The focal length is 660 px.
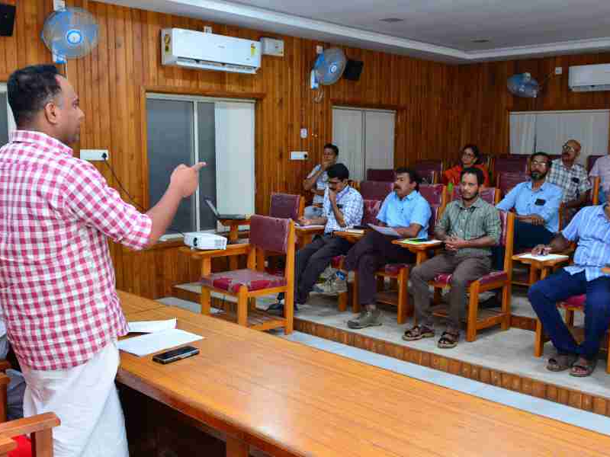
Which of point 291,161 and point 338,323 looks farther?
point 291,161

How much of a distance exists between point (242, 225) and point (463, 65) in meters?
4.52

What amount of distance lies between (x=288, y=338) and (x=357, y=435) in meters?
3.12

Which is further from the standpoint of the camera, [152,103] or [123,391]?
[152,103]

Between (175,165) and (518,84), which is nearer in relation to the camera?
(175,165)

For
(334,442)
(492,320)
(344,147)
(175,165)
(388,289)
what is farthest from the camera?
(344,147)

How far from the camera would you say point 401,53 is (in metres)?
8.41

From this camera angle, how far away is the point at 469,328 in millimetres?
4246

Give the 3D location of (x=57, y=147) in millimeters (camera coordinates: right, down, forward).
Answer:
(-608, -200, 1674)

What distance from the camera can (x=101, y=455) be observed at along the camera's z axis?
181 centimetres

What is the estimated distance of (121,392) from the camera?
8.75 feet

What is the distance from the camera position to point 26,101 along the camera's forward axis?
5.49 ft

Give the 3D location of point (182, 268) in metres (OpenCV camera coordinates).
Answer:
(-1.17, 0.38, 6.42)

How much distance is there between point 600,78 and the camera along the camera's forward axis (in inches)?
310

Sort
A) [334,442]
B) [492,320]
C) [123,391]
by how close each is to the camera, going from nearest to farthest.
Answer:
1. [334,442]
2. [123,391]
3. [492,320]

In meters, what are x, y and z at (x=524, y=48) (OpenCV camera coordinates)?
(2.84, -2.33, 8.31)

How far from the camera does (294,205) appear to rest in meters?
5.71

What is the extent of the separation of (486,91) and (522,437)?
8443mm

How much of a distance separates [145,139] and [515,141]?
5.39 m

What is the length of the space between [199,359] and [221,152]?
488cm

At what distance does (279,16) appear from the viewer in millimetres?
6460

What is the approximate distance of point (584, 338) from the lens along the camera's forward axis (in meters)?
3.75

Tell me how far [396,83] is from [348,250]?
4027 millimetres
